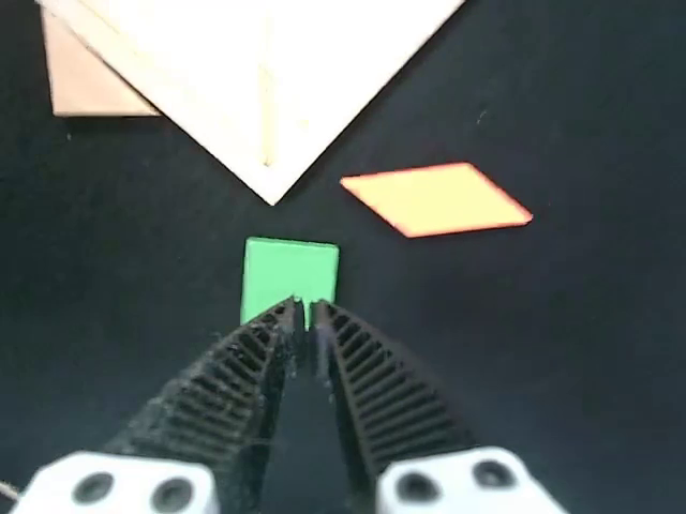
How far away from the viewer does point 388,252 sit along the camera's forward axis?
0.20 metres

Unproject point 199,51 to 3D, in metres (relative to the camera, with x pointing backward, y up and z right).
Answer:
(-0.173, 0.070, -0.048)

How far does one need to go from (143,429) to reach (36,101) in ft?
0.46

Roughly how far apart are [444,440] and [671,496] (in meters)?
0.24

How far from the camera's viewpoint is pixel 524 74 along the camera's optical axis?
7.51 inches

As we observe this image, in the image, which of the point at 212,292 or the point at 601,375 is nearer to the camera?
the point at 212,292

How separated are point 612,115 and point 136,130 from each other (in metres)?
0.19

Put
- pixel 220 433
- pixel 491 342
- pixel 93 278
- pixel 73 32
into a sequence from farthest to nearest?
1. pixel 491 342
2. pixel 93 278
3. pixel 73 32
4. pixel 220 433

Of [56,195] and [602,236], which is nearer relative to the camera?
[56,195]

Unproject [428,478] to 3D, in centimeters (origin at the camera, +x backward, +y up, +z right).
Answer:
(-7.5, -3.5, 1.4)

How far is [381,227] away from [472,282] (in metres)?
0.05

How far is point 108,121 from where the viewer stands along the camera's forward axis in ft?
0.58

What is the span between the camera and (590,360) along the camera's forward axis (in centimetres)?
22.1

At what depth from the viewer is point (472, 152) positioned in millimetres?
195

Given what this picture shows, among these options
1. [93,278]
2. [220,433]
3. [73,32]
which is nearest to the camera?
[220,433]

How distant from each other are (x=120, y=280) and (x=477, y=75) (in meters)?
0.16

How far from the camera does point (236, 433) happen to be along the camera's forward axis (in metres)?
0.09

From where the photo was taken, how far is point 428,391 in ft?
0.32

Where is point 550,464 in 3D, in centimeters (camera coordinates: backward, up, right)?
(-23.0, -10.1, 10.1)

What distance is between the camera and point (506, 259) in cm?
20.6

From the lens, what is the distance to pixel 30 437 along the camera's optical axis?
19.8cm

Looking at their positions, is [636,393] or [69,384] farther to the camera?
[636,393]

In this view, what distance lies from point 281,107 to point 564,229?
0.417 feet
